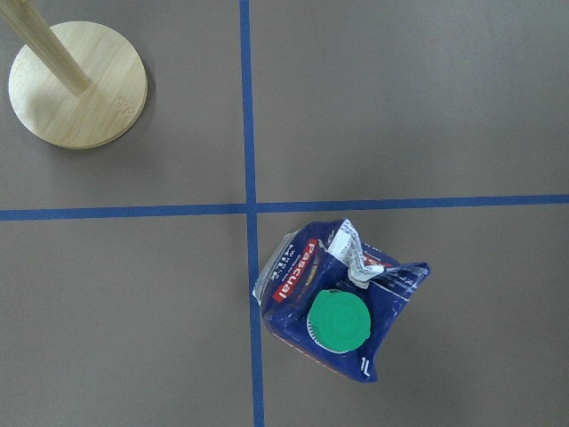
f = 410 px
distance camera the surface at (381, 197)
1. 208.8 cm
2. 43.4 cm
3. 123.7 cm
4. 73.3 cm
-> 2. 43.4 cm
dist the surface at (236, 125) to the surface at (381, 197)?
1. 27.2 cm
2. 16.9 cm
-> 2. 16.9 cm
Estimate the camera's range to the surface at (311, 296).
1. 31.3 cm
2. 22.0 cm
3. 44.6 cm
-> 2. 22.0 cm
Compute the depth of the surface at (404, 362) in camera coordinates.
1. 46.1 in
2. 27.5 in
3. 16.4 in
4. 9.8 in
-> 3. 16.4 in
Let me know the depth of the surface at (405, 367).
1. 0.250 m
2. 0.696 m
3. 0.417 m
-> 3. 0.417 m
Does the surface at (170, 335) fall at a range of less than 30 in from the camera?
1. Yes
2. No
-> 1. Yes
